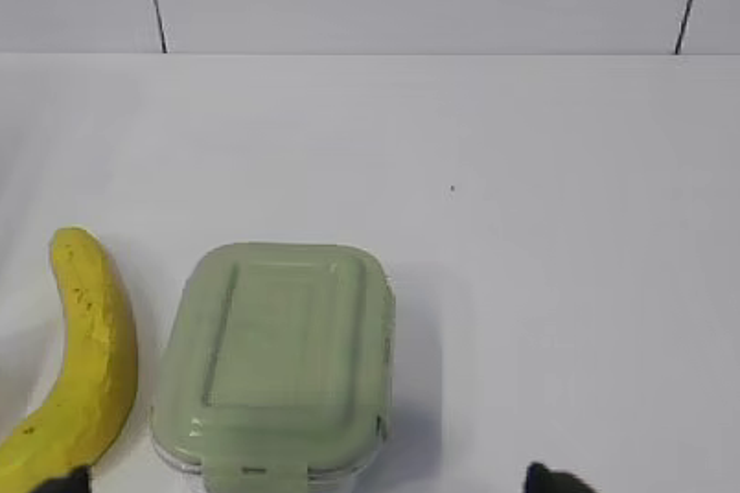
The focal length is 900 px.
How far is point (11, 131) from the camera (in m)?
0.651
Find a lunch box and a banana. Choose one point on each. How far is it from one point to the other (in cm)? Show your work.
Lunch box: at (275, 365), depth ≈ 41.0 cm
Banana: at (70, 398), depth ≈ 43.4 cm
Difference in the image plane ≈ 10.0 cm
Depth difference = 43.4 − 41.0 = 2.4 cm
Distance = √(difference in the image plane² + depth difference²) = √(10.0² + 2.4²) = 10.3 cm
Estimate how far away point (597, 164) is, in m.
0.592
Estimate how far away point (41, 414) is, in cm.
42.9
